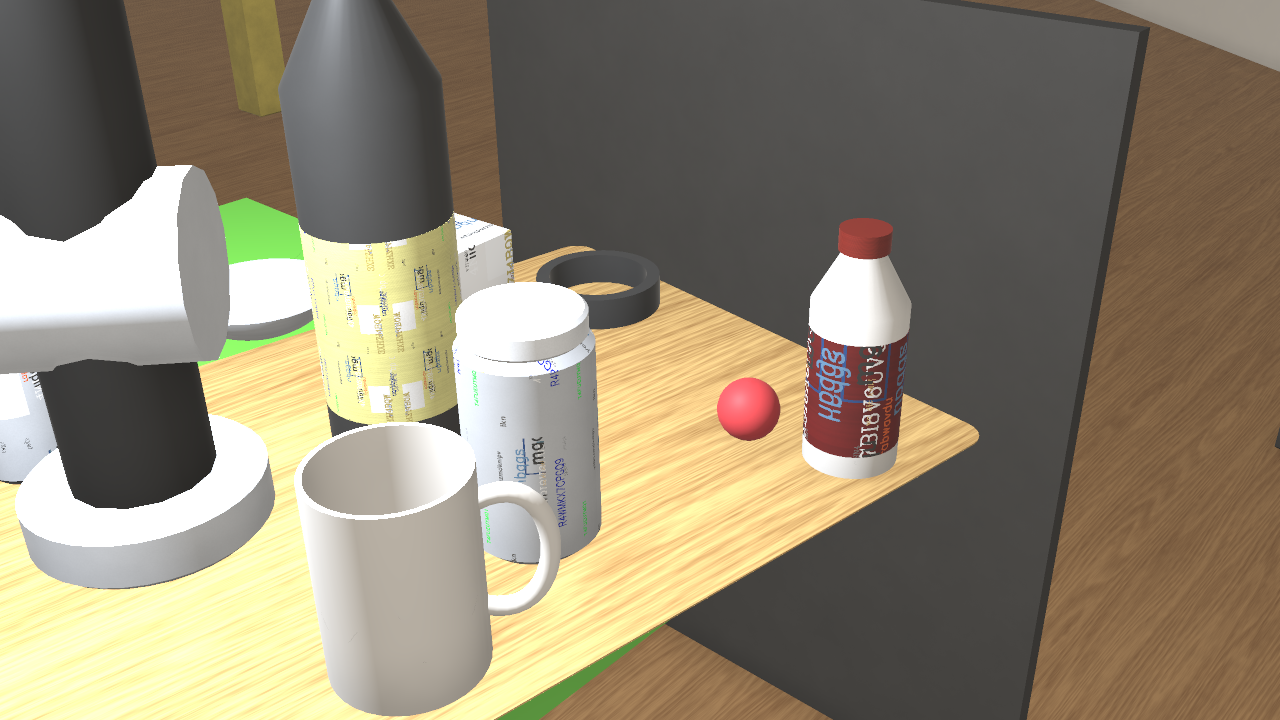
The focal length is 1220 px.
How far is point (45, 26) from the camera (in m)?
0.546
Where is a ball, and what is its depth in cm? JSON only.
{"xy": [748, 409], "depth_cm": 75.2}
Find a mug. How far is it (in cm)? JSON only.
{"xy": [407, 564], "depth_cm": 52.9}
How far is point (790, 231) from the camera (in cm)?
117.8
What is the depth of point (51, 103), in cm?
55.9
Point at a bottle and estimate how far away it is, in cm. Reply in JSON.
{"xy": [856, 357], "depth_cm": 69.8}
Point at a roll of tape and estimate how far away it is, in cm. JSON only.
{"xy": [608, 272], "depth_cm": 99.0}
